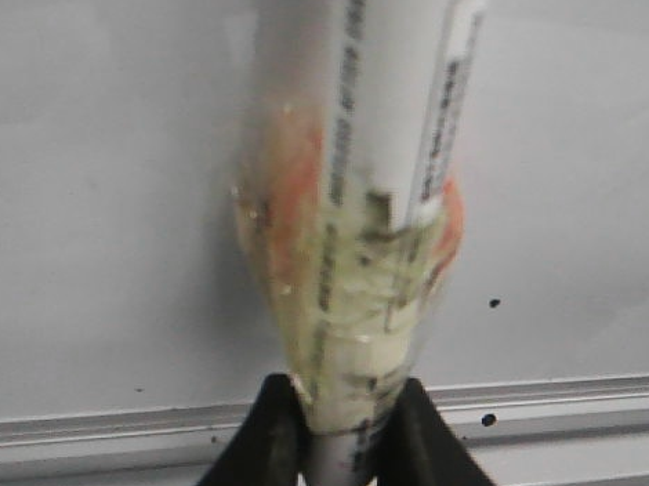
1. From the taped marker at 377,206, how far is the point at 13,292 (inches)? Format: JSON
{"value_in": 2.5}
2. From the camera, how far is the taped marker at 377,206 (inches)? Format: JSON
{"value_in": 3.2}
3. Checking: how far is the point at 304,304 from the point at 131,374 (inches)? Format: JSON
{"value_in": 2.2}
4. Which one is closer up, the point at 304,304 or the point at 628,222? Format: JSON
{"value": "point at 304,304"}
5. Of the point at 13,292 and the point at 253,392, which lies nearer to the camera? Format: JSON
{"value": "point at 13,292"}
6. What's the distance to the point at 330,394 from the camera position (inches)? Format: JSON
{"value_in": 3.9}
7. What's the camera's distance to the point at 127,87 (inches)? Format: JSON
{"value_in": 3.3}
8. Checking: how far is the point at 330,394 from the point at 628,222 (inches)? Format: JSON
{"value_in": 2.5}
